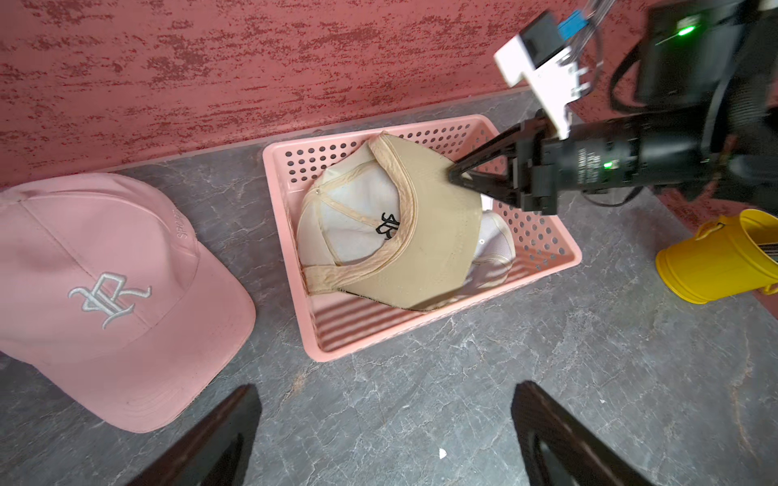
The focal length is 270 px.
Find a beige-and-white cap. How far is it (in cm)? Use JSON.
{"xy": [390, 225], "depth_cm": 36.1}
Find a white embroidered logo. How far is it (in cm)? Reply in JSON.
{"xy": [98, 301], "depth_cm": 23.3}
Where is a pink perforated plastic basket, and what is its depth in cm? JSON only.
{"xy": [344, 322], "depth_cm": 33.6}
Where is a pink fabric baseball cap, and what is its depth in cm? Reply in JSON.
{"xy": [128, 314], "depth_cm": 24.9}
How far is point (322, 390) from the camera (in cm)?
30.0
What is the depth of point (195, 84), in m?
0.37
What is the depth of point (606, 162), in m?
0.23
